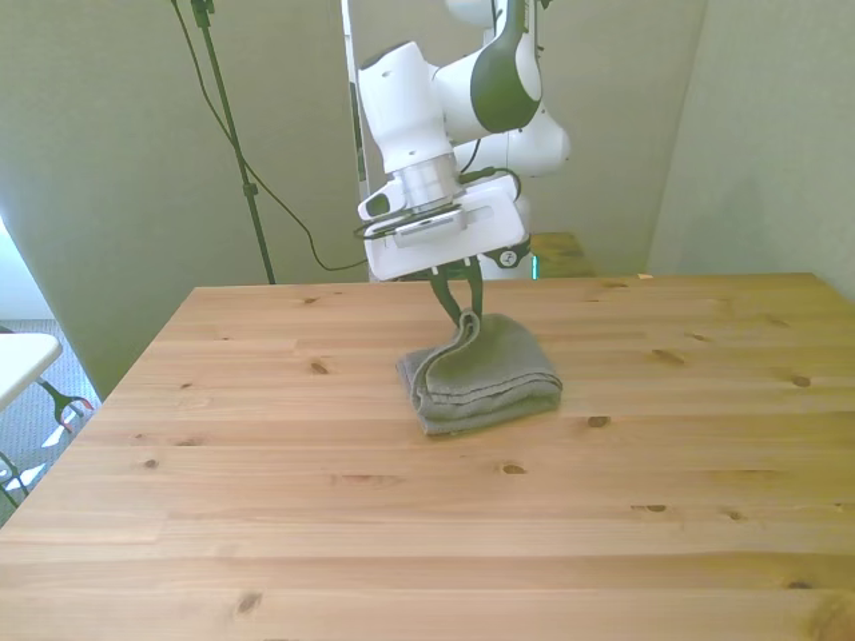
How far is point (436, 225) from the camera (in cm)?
64.7
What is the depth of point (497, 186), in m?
0.616
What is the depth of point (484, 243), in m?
0.642
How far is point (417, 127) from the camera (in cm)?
58.7
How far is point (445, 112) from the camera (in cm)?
63.4
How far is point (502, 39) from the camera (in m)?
0.591
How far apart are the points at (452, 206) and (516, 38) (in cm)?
19.9
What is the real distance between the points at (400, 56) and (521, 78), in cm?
13.5
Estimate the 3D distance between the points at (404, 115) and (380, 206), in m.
0.107
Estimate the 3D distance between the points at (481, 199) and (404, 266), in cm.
12.8
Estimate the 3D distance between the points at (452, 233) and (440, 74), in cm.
19.1
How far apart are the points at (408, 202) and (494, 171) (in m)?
0.109
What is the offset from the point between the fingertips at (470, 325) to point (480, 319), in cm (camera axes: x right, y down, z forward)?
1.1, -0.7, -1.6
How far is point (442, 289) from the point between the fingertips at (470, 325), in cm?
6.4
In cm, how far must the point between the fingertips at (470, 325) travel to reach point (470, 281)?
6.5
